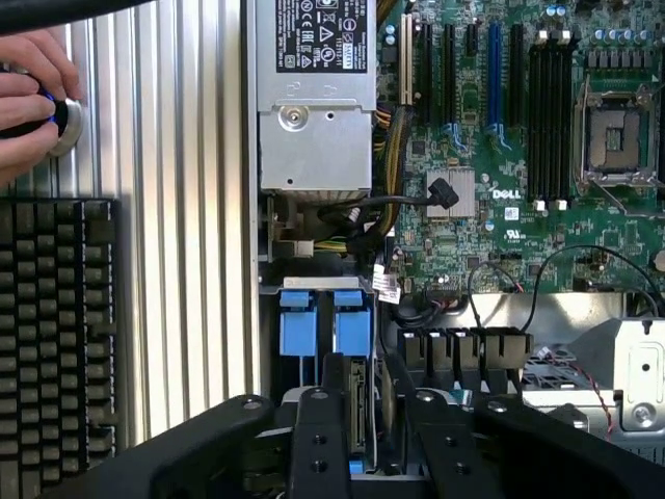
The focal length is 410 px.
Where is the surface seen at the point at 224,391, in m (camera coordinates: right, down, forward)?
(-0.105, 0.135, 0.399)

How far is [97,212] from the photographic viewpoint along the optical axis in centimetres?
36.4

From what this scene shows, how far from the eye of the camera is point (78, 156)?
1.281 ft

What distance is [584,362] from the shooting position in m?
0.34

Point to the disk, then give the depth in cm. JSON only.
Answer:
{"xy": [361, 420], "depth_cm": 25.4}

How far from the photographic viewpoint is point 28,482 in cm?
37.7

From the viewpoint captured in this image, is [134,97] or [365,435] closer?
[365,435]

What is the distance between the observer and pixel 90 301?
364 millimetres

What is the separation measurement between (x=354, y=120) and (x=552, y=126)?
245mm

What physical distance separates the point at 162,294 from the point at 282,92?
0.26m

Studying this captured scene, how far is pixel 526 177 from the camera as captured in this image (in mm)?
381

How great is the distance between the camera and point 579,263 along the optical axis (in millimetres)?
386

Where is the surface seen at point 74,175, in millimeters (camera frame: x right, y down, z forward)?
(-249, -76, 391)

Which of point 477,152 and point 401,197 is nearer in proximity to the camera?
point 401,197

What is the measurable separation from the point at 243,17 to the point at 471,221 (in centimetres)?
28.8

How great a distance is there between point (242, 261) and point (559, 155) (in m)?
0.31

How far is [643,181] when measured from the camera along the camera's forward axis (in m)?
0.38

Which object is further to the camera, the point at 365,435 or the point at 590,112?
the point at 590,112

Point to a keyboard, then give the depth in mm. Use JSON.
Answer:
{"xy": [58, 343], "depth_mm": 370}
